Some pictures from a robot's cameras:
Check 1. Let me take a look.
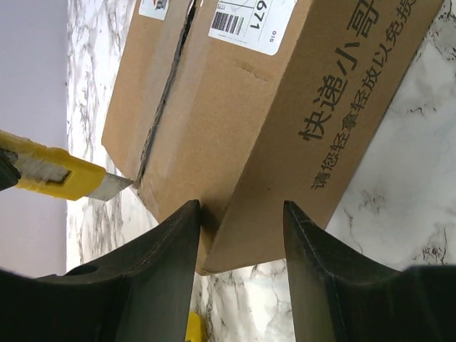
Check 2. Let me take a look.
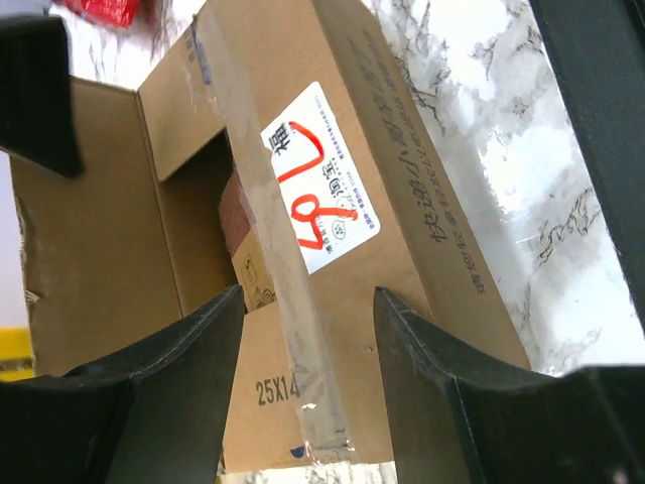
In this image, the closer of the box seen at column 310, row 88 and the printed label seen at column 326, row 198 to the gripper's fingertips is the printed label.
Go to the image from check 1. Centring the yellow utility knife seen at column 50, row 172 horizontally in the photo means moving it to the right.
